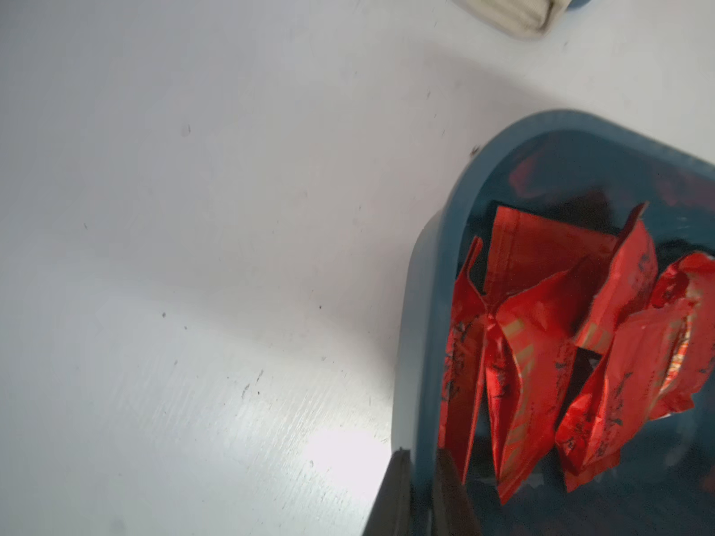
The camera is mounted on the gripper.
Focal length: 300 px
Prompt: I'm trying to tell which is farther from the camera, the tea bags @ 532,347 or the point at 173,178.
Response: The point at 173,178

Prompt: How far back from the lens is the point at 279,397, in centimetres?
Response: 18.2 centimetres

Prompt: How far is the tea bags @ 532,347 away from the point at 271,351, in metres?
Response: 0.140 metres

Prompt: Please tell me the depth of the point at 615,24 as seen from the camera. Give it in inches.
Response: 7.8 inches

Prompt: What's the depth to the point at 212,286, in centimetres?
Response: 18.3 centimetres

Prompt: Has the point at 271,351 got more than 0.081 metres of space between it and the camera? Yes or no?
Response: Yes

